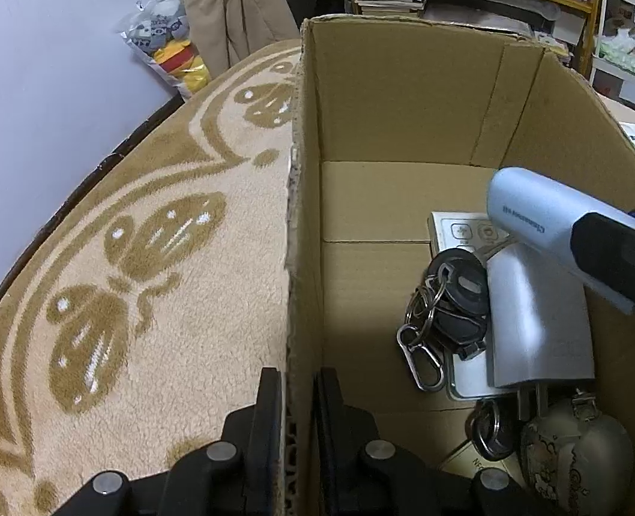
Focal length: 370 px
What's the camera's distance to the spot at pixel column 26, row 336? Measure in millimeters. 227 mm.
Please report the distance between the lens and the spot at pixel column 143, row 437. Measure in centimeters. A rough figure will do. 17 cm.
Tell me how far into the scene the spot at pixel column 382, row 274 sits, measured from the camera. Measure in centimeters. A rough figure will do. 20 cm.
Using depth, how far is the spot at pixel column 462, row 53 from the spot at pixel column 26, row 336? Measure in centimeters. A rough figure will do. 37 cm.
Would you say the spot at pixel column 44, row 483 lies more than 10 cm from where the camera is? Yes.
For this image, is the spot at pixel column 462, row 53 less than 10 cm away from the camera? No.
